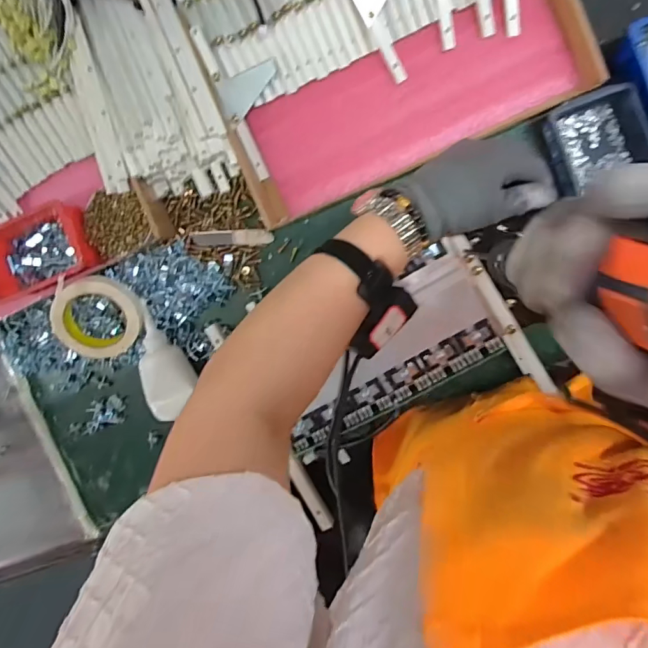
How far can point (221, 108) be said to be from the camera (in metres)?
0.52

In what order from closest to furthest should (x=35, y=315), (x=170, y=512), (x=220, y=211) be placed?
(x=170, y=512) → (x=220, y=211) → (x=35, y=315)

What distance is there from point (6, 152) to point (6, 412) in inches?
16.32

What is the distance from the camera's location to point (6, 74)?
0.55 metres

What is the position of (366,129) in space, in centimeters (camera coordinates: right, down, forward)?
(5.5, -25.1, 53.1)

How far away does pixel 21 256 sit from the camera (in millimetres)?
642

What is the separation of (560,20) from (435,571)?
1.811ft

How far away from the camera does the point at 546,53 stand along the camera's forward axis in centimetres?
46.5

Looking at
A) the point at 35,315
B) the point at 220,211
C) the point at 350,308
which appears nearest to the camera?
the point at 350,308

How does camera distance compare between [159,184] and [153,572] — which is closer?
[153,572]

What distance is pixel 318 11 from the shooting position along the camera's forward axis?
1.550 ft

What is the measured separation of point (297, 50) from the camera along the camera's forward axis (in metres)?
0.50

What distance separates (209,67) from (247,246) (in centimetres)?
23.0

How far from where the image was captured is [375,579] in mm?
247

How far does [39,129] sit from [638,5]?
30.45 inches

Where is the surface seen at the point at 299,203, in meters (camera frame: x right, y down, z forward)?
(-0.032, -0.162, 0.561)

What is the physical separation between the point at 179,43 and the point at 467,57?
1.157 feet

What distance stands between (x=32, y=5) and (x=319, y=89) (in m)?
0.34

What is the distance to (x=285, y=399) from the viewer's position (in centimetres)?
31.3

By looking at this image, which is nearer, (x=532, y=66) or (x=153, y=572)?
(x=153, y=572)

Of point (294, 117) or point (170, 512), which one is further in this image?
point (294, 117)

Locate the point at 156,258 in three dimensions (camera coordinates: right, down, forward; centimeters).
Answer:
(-22.8, -9.6, 60.4)

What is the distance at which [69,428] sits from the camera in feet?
2.36
